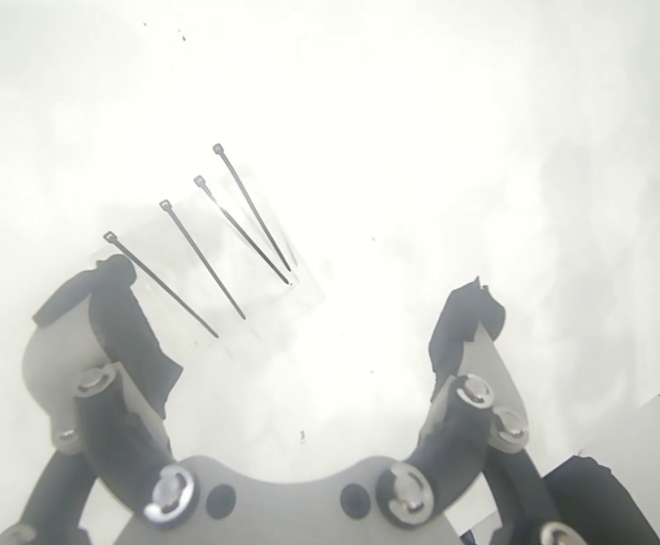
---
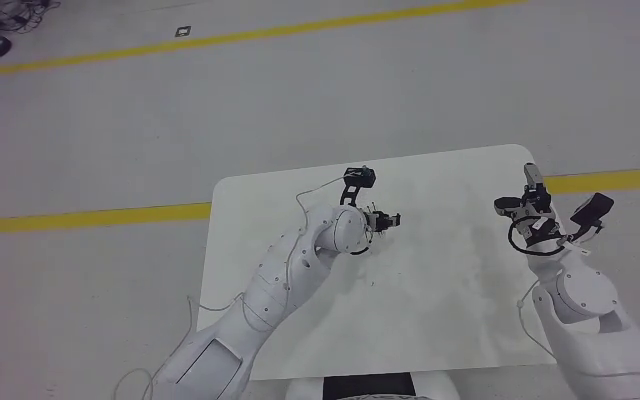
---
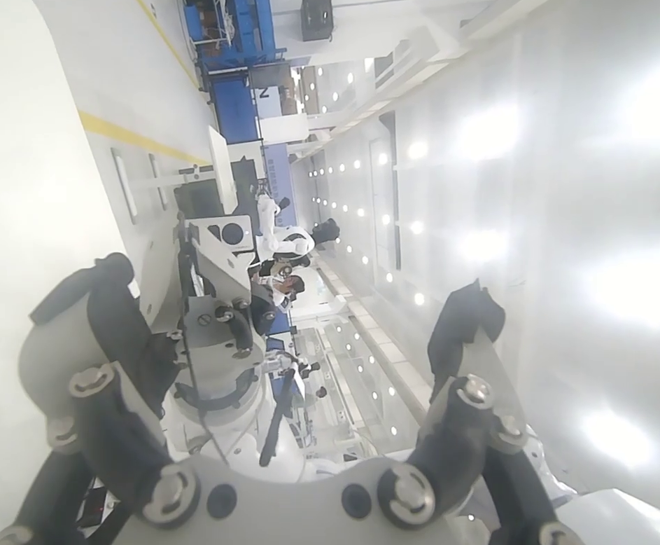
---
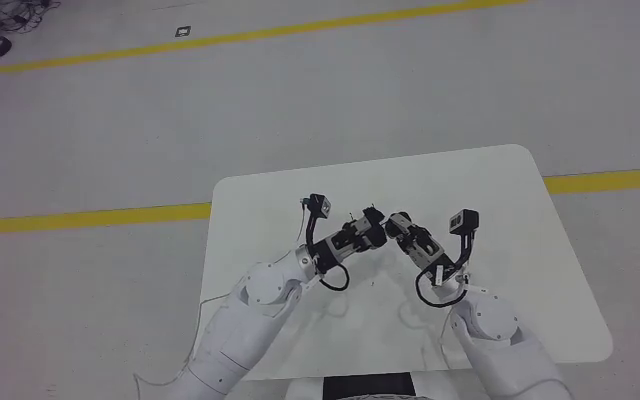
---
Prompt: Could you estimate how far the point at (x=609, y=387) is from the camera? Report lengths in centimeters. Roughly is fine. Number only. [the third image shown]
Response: 323

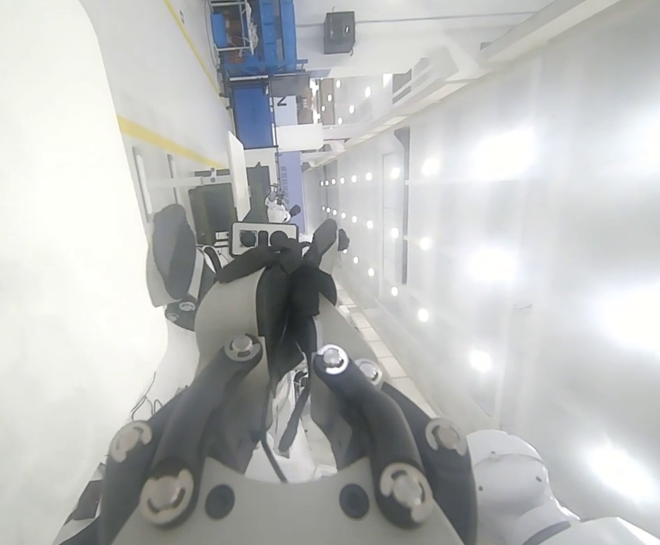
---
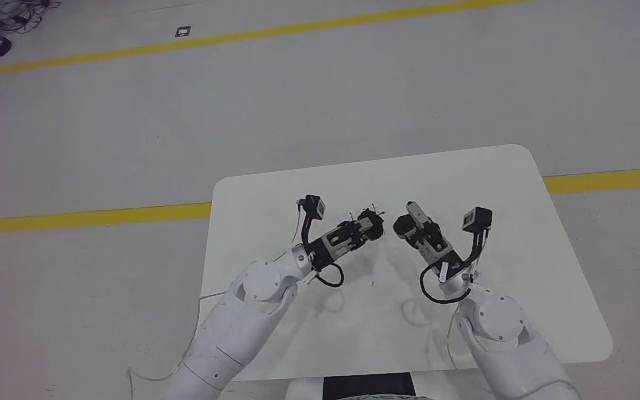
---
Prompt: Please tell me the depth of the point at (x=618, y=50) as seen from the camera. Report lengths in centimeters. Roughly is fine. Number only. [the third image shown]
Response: 269

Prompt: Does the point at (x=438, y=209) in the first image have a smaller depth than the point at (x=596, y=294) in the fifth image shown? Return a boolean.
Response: true

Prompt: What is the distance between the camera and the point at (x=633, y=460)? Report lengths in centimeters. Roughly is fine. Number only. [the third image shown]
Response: 297

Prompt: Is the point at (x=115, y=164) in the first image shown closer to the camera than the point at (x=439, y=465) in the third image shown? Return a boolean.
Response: false

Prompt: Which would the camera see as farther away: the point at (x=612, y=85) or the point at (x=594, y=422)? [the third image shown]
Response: point at (x=594, y=422)

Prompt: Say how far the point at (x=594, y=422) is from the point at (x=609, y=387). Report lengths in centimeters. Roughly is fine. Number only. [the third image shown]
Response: 43

